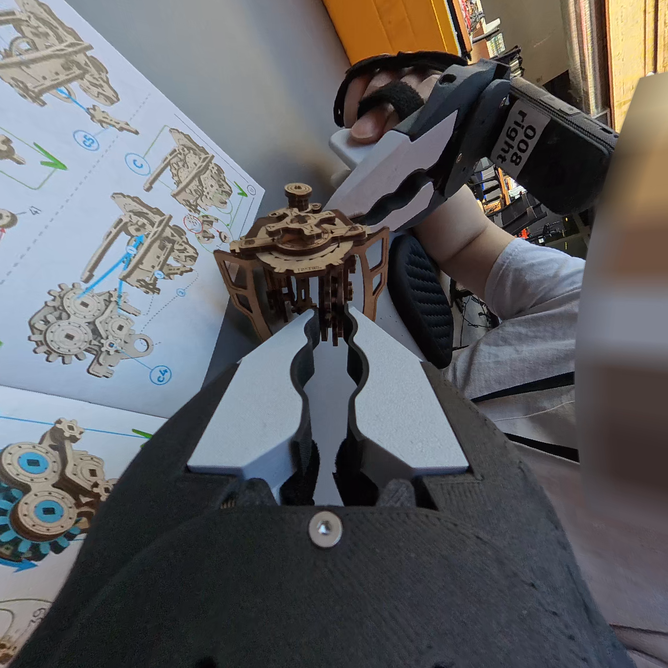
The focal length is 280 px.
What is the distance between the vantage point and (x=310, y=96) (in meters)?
0.264

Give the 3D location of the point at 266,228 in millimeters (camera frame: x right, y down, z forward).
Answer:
(-28, -44, 118)

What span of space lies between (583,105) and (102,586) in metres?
7.497

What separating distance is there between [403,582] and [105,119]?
19.0 cm

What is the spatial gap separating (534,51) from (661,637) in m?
7.428

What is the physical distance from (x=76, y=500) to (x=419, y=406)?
0.113 m

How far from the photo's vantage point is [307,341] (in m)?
0.106

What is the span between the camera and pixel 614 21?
4.162 meters

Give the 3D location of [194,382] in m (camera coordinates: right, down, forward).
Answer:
(-0.064, 0.022, 0.129)

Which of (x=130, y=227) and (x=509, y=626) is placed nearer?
(x=509, y=626)

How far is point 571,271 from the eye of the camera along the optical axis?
0.366 meters

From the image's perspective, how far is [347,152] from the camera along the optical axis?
16.8cm

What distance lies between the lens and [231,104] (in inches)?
7.22

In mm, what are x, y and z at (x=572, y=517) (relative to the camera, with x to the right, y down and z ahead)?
(215, 165, 252)

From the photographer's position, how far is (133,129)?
0.131 m

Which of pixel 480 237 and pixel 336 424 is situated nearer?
pixel 336 424

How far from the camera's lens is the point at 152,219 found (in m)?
0.129

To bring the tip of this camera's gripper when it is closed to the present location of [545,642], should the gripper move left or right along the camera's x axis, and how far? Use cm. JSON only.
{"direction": "right", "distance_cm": 3.0}

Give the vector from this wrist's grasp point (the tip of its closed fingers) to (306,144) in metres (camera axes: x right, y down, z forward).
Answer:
(-0.023, -0.150, 0.090)

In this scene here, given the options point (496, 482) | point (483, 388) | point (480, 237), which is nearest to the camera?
point (496, 482)

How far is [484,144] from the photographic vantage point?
20.4 centimetres

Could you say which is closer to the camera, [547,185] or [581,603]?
[581,603]

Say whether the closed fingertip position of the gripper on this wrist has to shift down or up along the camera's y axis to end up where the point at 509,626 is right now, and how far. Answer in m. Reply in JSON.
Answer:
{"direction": "down", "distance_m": 0.056}

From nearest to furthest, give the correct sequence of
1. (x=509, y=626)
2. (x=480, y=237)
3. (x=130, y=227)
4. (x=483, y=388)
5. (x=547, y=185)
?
(x=509, y=626) → (x=130, y=227) → (x=547, y=185) → (x=483, y=388) → (x=480, y=237)

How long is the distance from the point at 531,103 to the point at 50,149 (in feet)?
0.839

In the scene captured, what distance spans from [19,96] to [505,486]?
0.645 ft

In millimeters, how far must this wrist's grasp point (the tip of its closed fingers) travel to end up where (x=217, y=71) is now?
172
